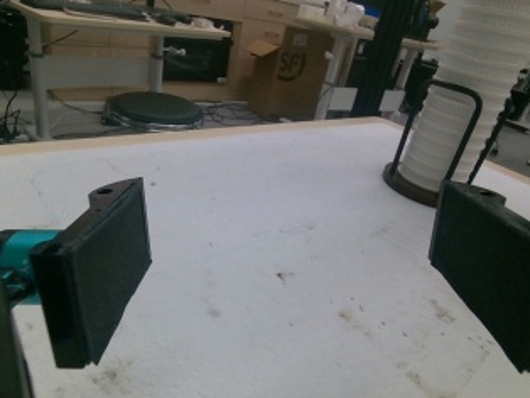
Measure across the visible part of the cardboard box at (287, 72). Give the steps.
Physical size ≈ 63.5 cm
Edges: (285, 116), (290, 27)
Apparent size = sqrt((290 - 285)^2 + (116 - 27)^2) = 89 px
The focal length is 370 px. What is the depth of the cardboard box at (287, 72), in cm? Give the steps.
Distance = focal length * physical size / apparent size = 370 * 63.5 / 89 = 264.0 cm
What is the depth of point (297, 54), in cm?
265.3
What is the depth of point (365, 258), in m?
0.30
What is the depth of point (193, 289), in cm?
23.6
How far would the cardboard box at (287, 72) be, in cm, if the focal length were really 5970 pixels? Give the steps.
Distance = focal length * physical size / apparent size = 5970 * 63.5 / 89 = 4259.5 cm
